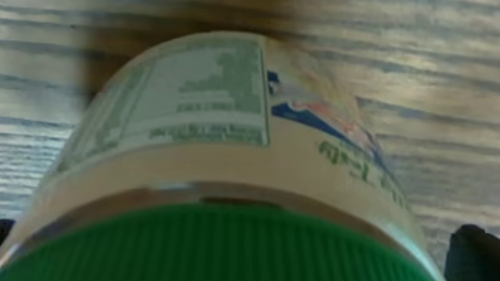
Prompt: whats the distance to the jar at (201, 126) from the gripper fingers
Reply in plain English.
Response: 0.036 meters in a straight line.

